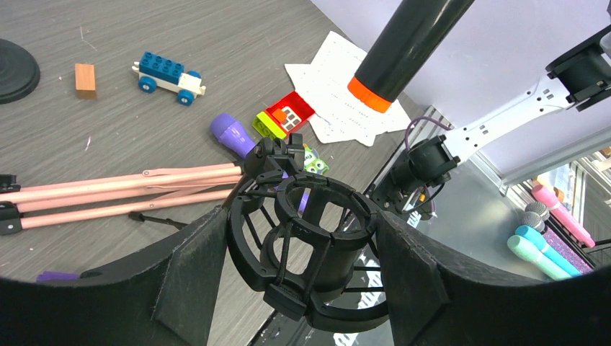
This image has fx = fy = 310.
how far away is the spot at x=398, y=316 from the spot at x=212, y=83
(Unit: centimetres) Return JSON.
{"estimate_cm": 57.8}
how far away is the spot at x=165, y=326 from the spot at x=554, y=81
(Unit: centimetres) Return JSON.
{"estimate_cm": 61.5}
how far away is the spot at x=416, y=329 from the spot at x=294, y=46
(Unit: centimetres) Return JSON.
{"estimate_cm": 74.2}
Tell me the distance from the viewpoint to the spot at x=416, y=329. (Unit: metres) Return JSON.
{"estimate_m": 0.093}
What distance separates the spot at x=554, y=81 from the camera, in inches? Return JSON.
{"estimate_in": 19.0}
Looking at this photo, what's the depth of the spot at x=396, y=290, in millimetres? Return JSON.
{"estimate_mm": 111}
